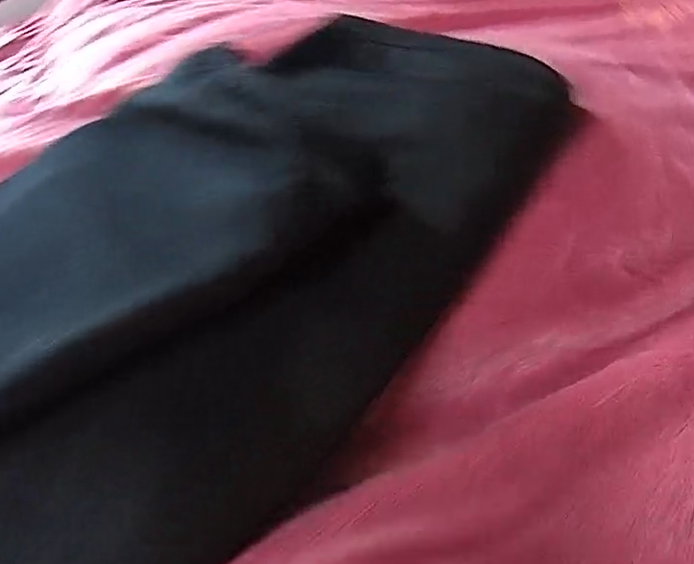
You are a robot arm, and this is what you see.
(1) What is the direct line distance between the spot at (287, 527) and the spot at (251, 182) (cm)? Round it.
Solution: About 11 cm
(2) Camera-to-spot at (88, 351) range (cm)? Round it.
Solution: About 16 cm
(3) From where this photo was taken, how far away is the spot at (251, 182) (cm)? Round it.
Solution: About 19 cm
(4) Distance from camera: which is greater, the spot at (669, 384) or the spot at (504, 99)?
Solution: The spot at (504, 99)
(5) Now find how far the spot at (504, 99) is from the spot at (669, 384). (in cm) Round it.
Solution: About 13 cm
